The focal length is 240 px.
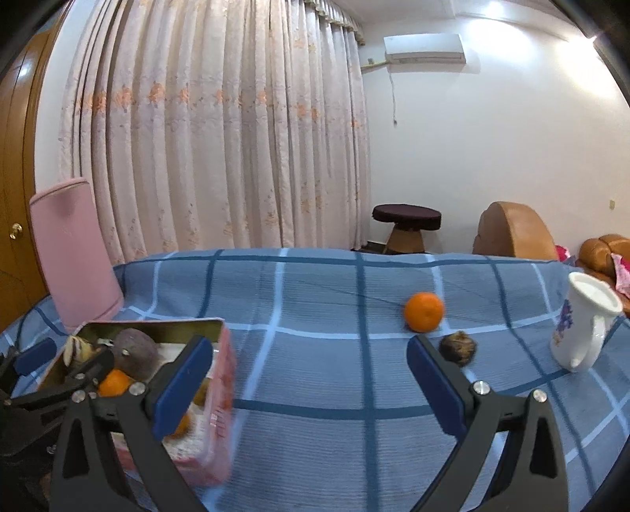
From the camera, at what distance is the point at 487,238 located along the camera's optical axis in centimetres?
132.5

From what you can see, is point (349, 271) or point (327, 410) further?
point (349, 271)

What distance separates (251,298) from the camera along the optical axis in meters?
0.312

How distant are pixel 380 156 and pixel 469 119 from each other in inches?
41.27

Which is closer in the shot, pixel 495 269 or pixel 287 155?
pixel 495 269

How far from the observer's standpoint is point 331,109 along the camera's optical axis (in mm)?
1696

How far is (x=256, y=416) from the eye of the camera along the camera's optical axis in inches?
6.65

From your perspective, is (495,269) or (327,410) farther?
(495,269)

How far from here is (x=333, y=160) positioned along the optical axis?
1.891 metres

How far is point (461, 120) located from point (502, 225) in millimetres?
1377

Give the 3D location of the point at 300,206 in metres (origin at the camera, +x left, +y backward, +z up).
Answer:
(0.049, -1.610, 0.432)

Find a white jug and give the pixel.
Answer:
(583, 327)

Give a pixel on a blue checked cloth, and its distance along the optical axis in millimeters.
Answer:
(315, 299), 301 millimeters

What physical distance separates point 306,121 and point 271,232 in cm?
84.6

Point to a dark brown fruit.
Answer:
(458, 348)

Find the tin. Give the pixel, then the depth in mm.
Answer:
(220, 378), 162 mm

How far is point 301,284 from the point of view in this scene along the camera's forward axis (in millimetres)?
309

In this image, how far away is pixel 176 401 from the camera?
6.8 cm

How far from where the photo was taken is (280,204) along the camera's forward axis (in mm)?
1483

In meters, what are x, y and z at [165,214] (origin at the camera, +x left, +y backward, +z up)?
(0.616, -0.897, 0.242)

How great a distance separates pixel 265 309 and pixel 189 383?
222mm
